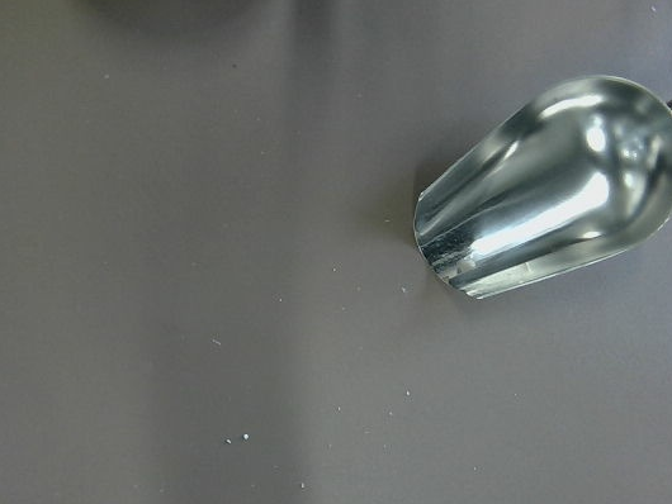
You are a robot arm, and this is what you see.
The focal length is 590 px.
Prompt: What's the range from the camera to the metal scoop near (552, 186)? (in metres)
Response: 0.325 metres.

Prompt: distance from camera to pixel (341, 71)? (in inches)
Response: 13.9 inches.

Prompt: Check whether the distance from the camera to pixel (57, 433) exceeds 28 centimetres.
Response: Yes.

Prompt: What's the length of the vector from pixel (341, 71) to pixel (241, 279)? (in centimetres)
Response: 13.9 centimetres.

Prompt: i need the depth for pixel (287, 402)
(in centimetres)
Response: 35.6 centimetres.

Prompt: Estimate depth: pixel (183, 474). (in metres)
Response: 0.358 metres.

